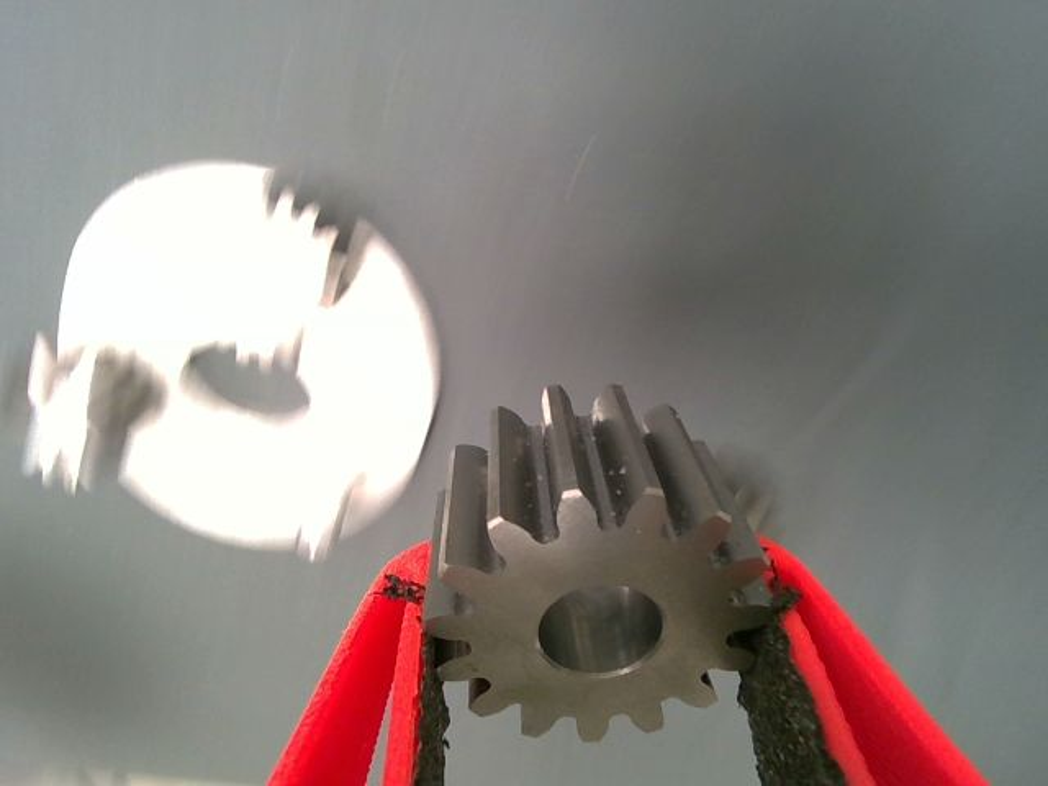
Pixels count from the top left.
the plate z distance from camera ... 22.4 cm
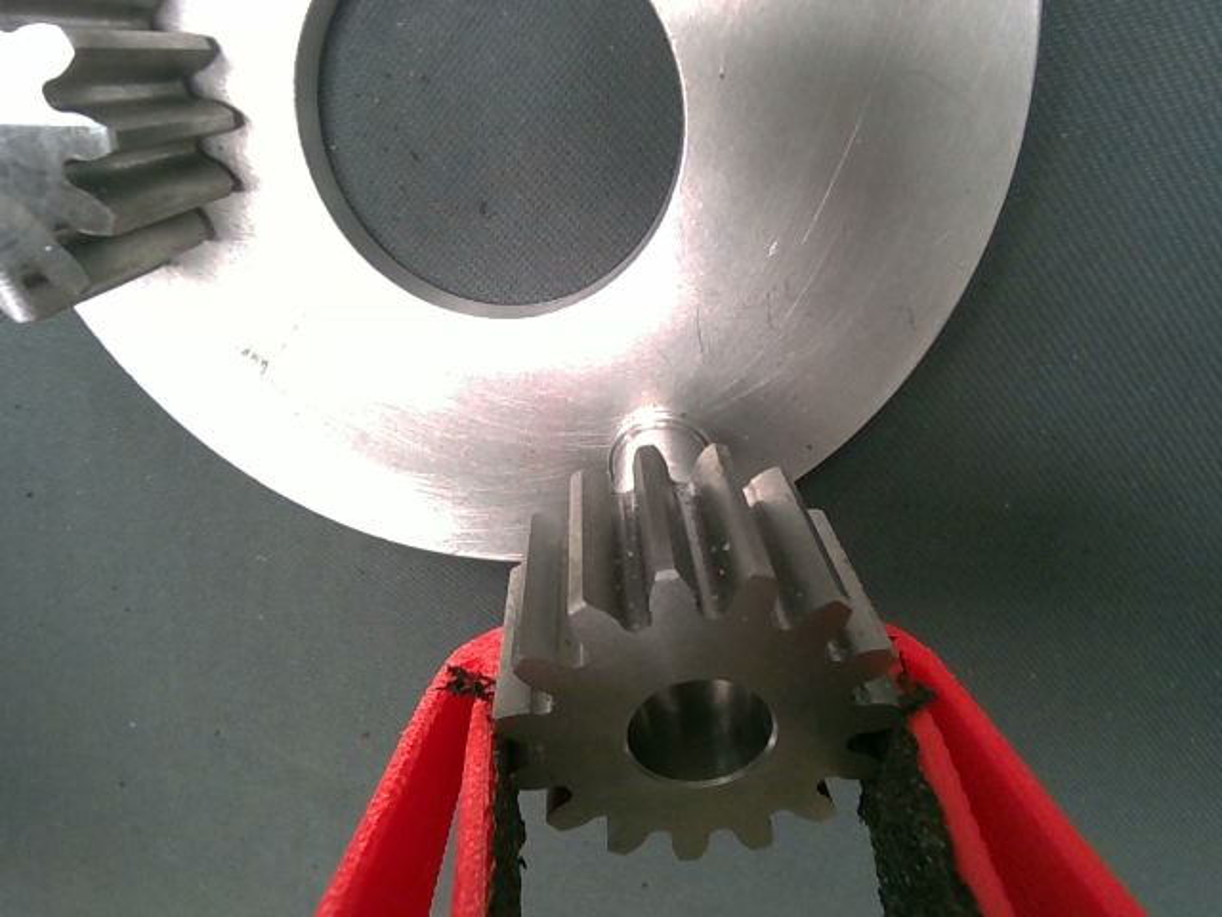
the smaller gear z distance from camera ... 7.2 cm
